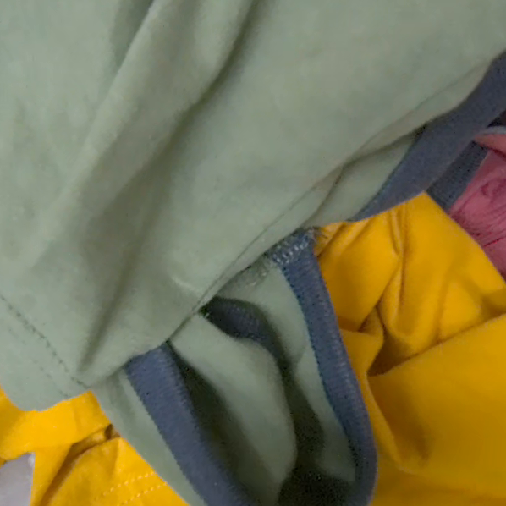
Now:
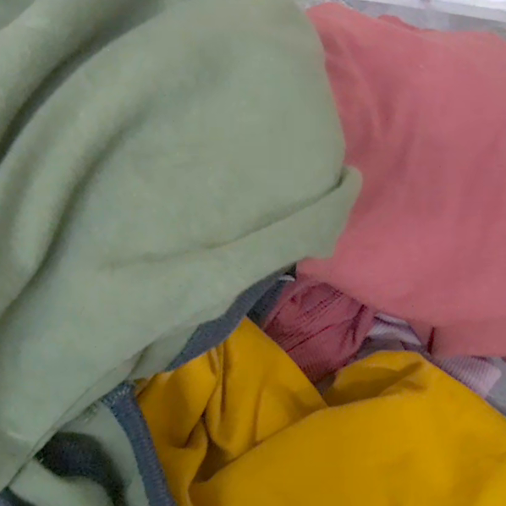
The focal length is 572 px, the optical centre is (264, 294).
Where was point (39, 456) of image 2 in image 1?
[204, 310]
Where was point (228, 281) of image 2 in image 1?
[482, 38]
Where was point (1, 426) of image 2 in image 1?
[166, 270]
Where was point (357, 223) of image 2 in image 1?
out of view
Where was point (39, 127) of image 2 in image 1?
out of view
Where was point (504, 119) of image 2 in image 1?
out of view
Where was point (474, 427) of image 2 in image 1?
out of view
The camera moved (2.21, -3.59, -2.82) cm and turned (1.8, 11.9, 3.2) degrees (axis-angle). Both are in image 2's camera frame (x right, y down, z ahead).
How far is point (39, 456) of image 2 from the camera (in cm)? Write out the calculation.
Match in image 1: (204, 310)
Lens distortion: small, but non-square pixels can throw off triangulation
Depth ≈ 18.1 cm
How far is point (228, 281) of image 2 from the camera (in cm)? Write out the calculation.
Match in image 1: (482, 38)
Lens distortion: small, but non-square pixels can throw off triangulation
Depth ≈ 13.1 cm
